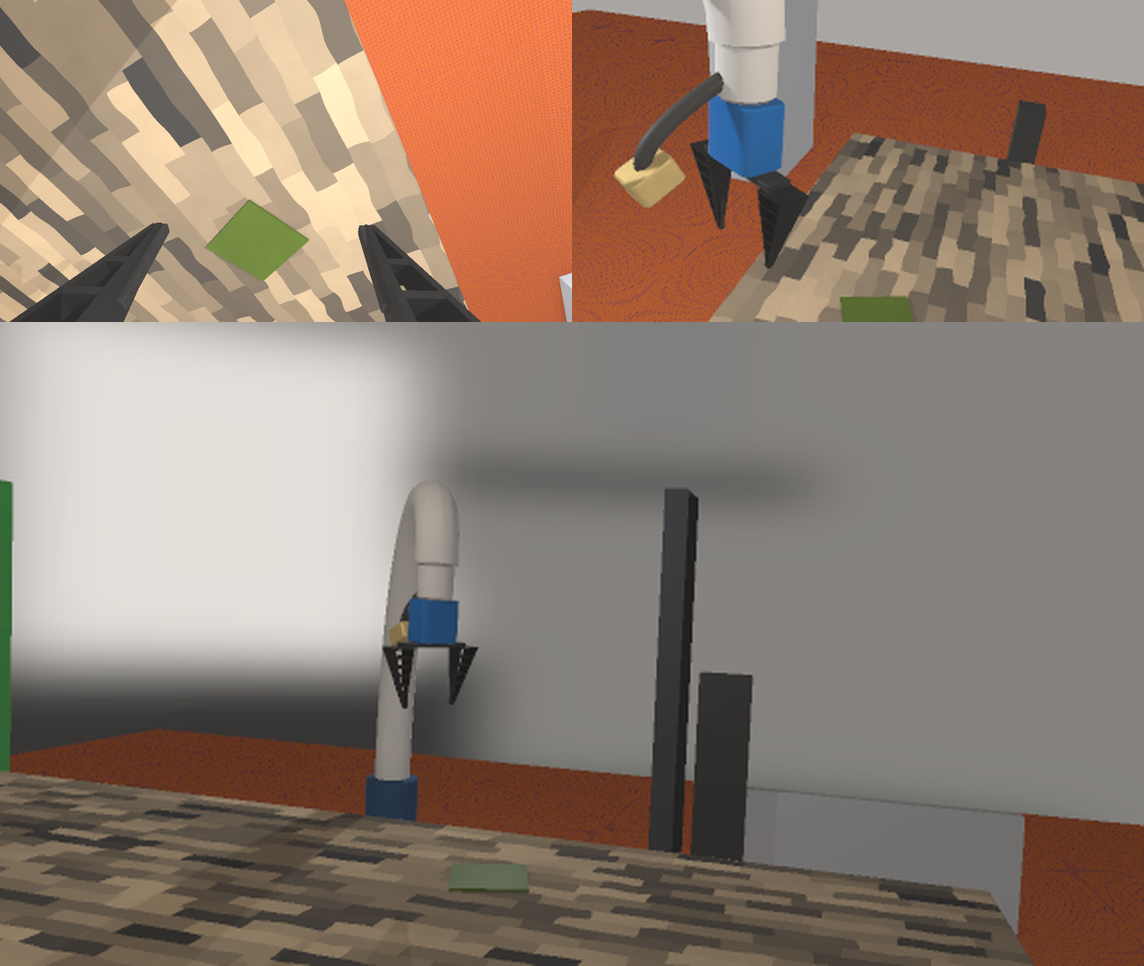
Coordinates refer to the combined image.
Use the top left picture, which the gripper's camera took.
Question: How far apart, point to point, are the spot at pixel 332,17 and the tile located at 256,240? Round it. Use a full sentence.
Answer: Taking depth into account, the spot at pixel 332,17 and the tile located at 256,240 are 26 cm apart.

Question: From the camera, how far is the tile located at 256,240? Round it. Use a full sentence.
Answer: Measured from the camera, the tile located at 256,240 is 34 cm away.

Question: Taking the spot at pixel 332,17 as the closer one, how much farther is the spot at pixel 371,182? Round it. Use a full sentence.
Answer: Relative to the camera, the spot at pixel 371,182 is deeper than the spot at pixel 332,17 by 7 cm.

